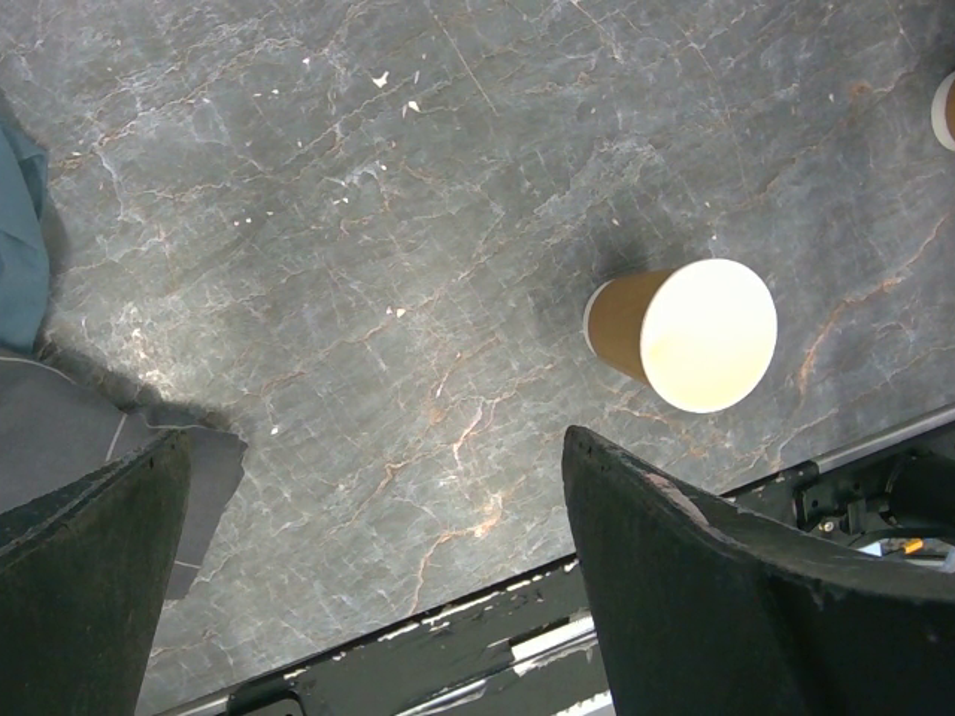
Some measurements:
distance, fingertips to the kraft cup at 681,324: 27 cm
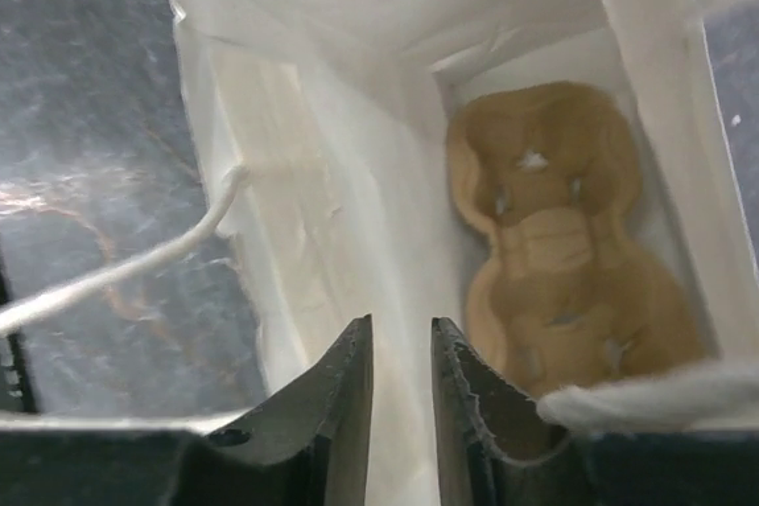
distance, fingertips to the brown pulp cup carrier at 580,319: 20 cm
